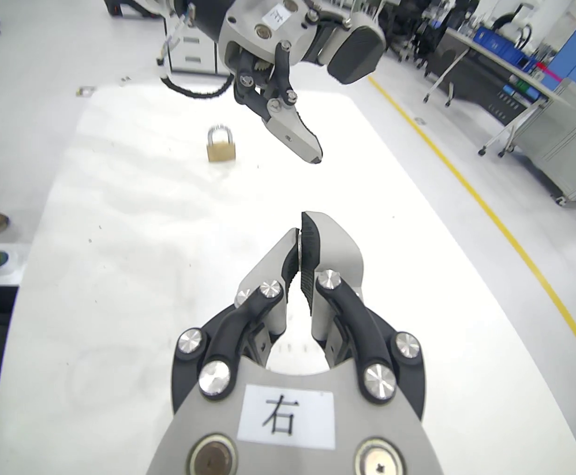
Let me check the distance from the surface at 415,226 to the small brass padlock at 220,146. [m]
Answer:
0.346 metres.
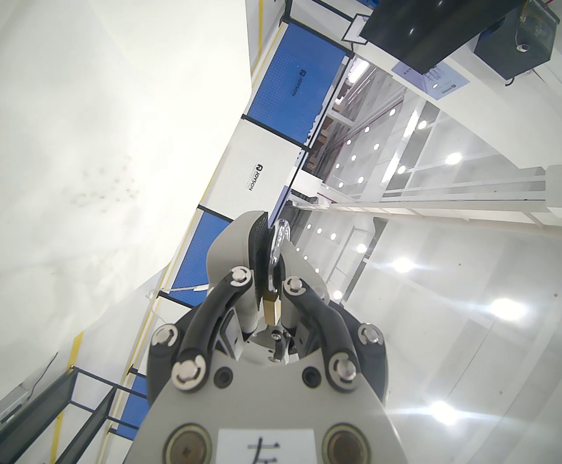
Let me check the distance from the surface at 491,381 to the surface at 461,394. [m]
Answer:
0.733 metres.
